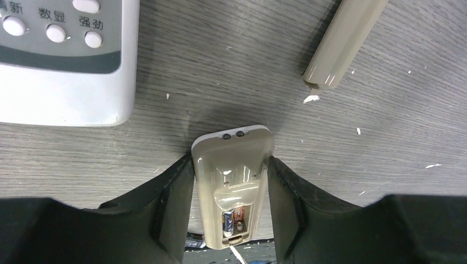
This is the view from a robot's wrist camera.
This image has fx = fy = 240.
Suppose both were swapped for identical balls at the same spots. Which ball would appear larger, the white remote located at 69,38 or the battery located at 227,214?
The white remote.
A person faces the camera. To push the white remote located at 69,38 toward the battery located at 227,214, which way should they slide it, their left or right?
Left.
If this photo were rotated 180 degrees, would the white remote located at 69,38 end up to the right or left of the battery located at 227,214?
Right.
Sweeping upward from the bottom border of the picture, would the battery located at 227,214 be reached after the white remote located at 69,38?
No.
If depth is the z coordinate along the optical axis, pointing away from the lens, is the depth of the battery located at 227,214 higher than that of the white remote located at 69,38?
Yes.
